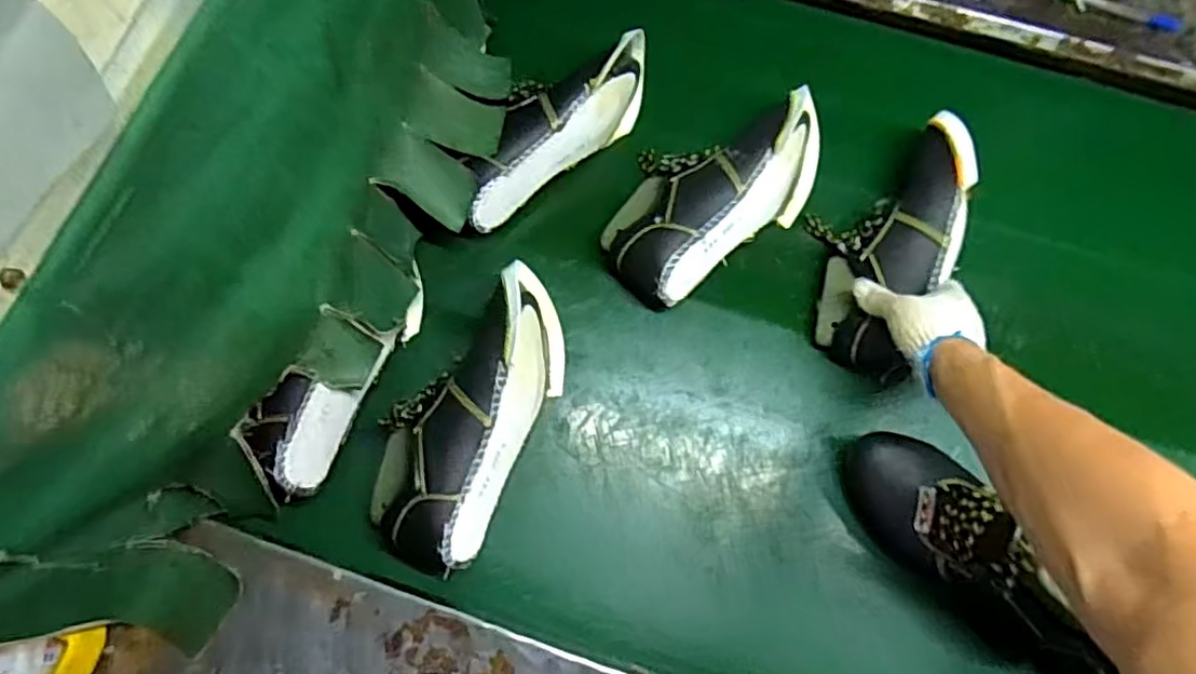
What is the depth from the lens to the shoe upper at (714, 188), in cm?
73.3
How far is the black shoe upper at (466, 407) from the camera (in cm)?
66.3
